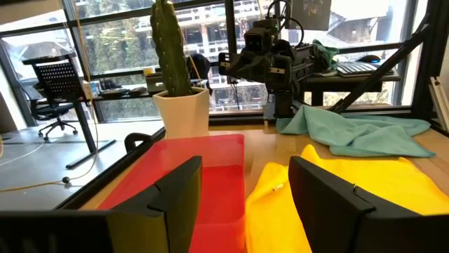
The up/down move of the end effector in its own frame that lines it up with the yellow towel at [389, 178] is 155 millimeters down.
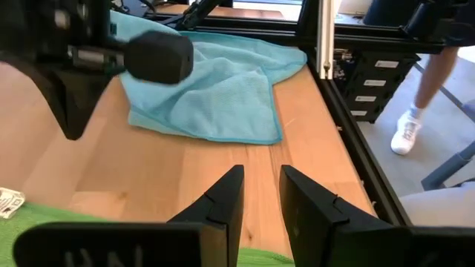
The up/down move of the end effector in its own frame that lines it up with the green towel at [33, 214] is 77 millimeters down.
